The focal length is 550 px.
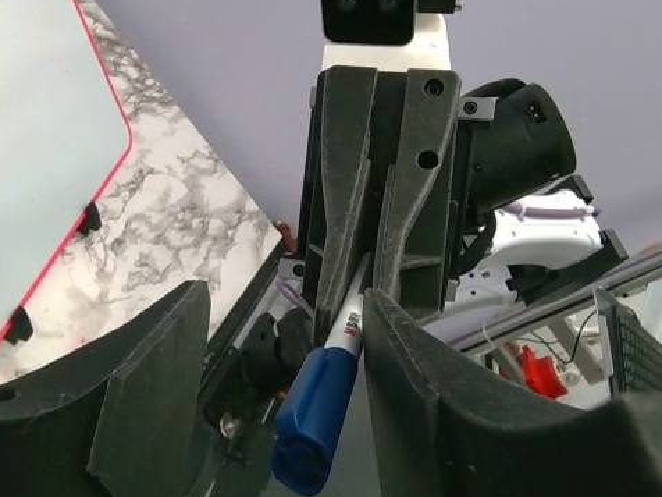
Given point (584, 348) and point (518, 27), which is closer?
point (518, 27)

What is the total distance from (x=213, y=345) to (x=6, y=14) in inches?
16.03

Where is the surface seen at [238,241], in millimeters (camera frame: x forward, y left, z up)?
(797, 137, 10)

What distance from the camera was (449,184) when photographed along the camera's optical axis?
0.21 metres

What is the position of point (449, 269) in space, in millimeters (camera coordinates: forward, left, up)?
(233, -50, -9)

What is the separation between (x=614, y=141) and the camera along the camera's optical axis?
2.422 feet

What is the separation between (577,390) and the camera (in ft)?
4.96

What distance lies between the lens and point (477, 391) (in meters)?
0.08

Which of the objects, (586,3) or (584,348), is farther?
(584,348)

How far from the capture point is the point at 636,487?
35mm

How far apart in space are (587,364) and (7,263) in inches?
33.61

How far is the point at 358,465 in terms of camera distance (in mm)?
772

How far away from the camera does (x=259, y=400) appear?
66.4cm

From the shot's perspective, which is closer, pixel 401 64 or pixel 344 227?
pixel 344 227

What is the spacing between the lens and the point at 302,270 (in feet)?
0.78

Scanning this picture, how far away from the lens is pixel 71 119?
53.8cm

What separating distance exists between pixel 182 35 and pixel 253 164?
0.23 meters

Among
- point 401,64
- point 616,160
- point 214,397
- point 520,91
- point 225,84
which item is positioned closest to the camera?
point 401,64

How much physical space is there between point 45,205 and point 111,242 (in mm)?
118

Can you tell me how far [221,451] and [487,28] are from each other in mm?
611

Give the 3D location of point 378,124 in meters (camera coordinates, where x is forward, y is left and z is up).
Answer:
(0.224, -0.020, 0.051)

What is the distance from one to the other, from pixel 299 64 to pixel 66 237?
1.413 ft

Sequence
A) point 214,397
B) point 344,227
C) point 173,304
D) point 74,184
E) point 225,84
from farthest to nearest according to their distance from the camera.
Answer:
1. point 225,84
2. point 214,397
3. point 74,184
4. point 344,227
5. point 173,304
